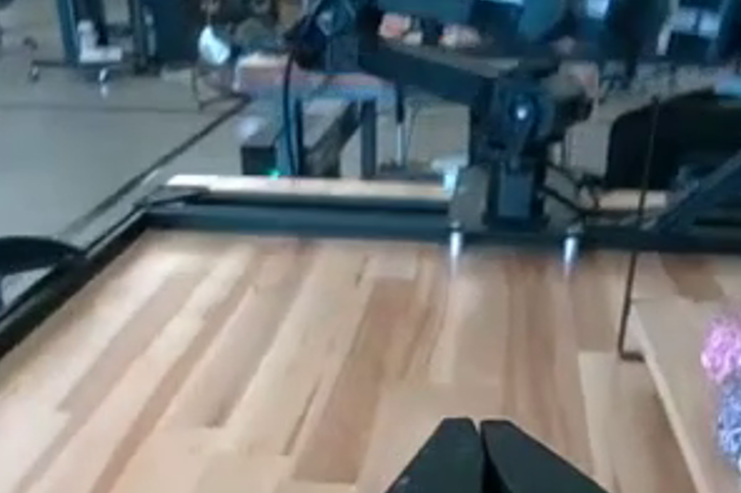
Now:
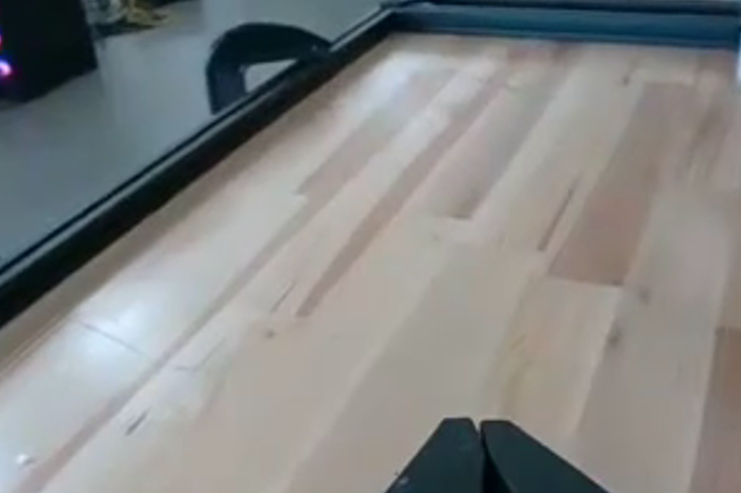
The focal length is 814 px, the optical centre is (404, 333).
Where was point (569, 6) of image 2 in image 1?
[307, 204]
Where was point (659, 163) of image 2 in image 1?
[386, 360]
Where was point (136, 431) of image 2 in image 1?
out of view
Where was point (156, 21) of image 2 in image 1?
out of view
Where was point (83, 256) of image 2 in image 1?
out of view
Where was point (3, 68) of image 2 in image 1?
out of view
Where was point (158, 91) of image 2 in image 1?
out of view
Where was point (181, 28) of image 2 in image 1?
out of view
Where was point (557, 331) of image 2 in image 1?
out of view
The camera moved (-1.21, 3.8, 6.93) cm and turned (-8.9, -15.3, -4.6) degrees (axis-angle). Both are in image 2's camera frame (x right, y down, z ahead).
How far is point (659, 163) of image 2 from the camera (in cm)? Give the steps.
Same point in image 1: (386, 360)
Lens distortion: small
Without the rotation = (386, 360) rotated by (8.9, 15.3, 4.6) degrees = (611, 239)
Shift in y = 239 - 163 = 76 px
Pixels from centre = 239 - 333 = -94 px
Depth = (focal length × move down - pixels from centre × move ahead) / shift = (814 × 3.8 - (-94) × 6.93) / 76 = (3093.2 - (-651.42)) / 76 = 3744.62 / 76 = 49.3 cm
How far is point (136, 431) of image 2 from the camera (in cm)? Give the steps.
Same point in image 1: out of view, so can't triangulate
Depth by eye ≈ 32.9 cm
